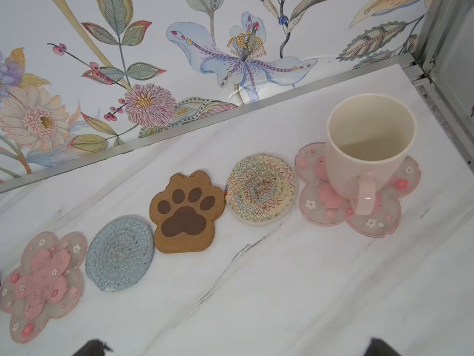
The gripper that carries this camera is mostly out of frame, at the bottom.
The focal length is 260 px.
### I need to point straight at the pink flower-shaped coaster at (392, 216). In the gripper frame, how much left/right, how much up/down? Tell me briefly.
The gripper should go 19.6 centimeters right and 6.8 centimeters down.

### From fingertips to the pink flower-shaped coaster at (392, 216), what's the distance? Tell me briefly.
Close to 29.9 centimeters.

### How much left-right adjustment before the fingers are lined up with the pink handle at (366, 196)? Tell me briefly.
About 12.7 centimeters right, I think.

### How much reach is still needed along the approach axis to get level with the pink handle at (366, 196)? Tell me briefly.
Something like 15.9 centimeters.

